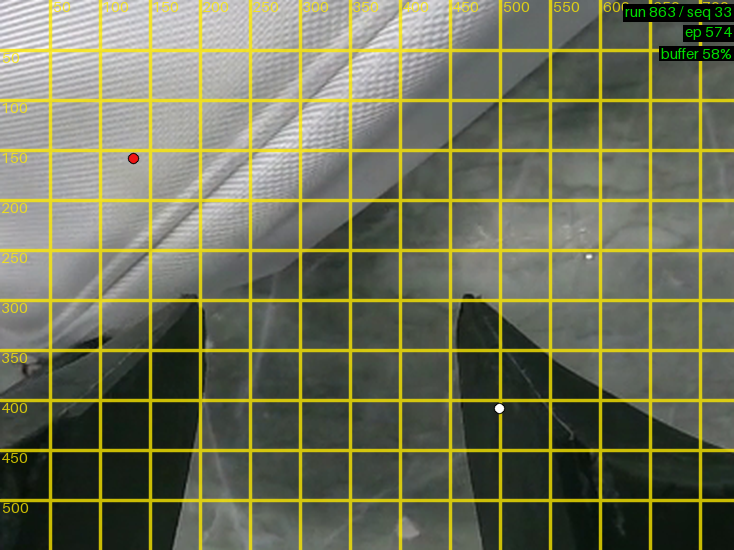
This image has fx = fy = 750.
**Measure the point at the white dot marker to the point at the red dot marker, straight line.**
I get 11.2 centimetres.

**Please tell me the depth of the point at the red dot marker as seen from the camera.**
17.5 centimetres, roughly.

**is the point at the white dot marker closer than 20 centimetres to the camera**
yes

